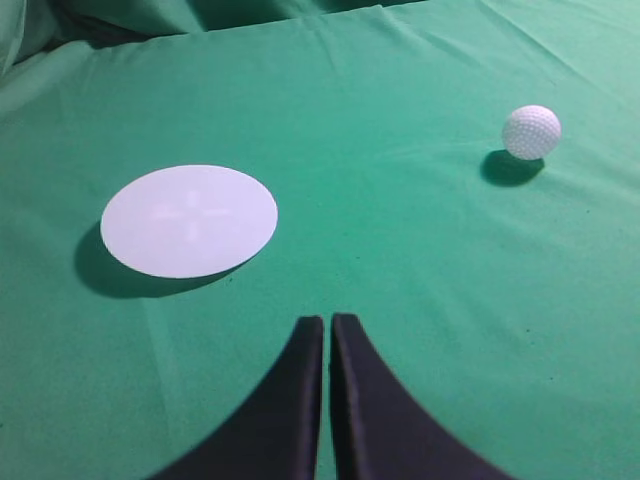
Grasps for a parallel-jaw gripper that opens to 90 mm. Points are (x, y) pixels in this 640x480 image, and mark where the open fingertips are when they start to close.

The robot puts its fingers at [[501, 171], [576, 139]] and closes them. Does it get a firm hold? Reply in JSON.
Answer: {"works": true}

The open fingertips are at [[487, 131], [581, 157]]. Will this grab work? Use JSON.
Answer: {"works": true}

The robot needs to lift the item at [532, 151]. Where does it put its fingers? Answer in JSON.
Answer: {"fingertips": [[472, 152], [584, 147]]}

